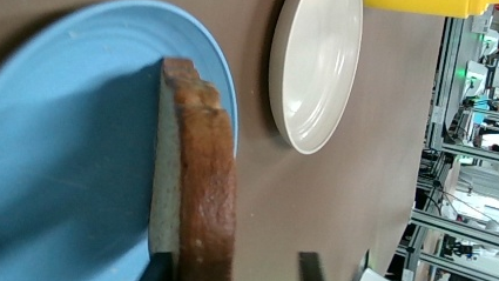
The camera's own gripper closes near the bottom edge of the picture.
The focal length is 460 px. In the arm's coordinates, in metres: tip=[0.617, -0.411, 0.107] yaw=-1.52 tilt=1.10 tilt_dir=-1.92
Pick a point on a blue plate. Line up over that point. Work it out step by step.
Blue plate: at (34, 215)
Where the gripper would land: (52, 197)
Offset right in the picture ≈ -0.010 m
Offset up in the picture ≈ -0.002 m
Picture right, in the arm's axes = (cos(yaw), sin(yaw)) = (cos(-1.52), sin(-1.52)) = (0.051, -0.999)
Picture up, in the arm's axes = (-sin(yaw), cos(yaw)) = (0.999, 0.051)
Move = offset right * picture right + offset up * picture up = -0.010 * (0.051, -0.999) + (-0.002) * (0.999, 0.051) = (-0.003, 0.010) m
Goal = tip + move = (0.617, -0.411) + (-0.003, 0.010) = (0.614, -0.401) m
Distance to move = sqrt((-0.003)^2 + 0.010^2) = 0.010 m
Lined up before the move (within 0.02 m)? 0.010 < 0.02, so yes
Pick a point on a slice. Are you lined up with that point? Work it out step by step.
Slice: at (191, 225)
Where the gripper would land: (52, 197)
Offset right in the picture ≈ -0.012 m, ignoring height (the point only appears right of the landing spot because of the viewpoint)
Offset up in the picture ≈ 0.030 m, ignoring height (the point only appears below the landing spot because of the viewpoint)
Picture right, in the arm's axes = (cos(yaw), sin(yaw)) = (cos(-1.52), sin(-1.52)) = (0.051, -0.999)
Picture up, in the arm's axes = (-sin(yaw), cos(yaw)) = (0.999, 0.051)
Move = offset right * picture right + offset up * picture up = -0.012 * (0.051, -0.999) + 0.030 * (0.999, 0.051) = (0.029, 0.014) m
Goal = tip + move = (0.617, -0.411) + (0.029, 0.014) = (0.646, -0.397) m
Distance to move = sqrt(0.029^2 + 0.014^2) = 0.032 m
Lined up (within 0.02 m)? 0.032 >= 0.02, so no
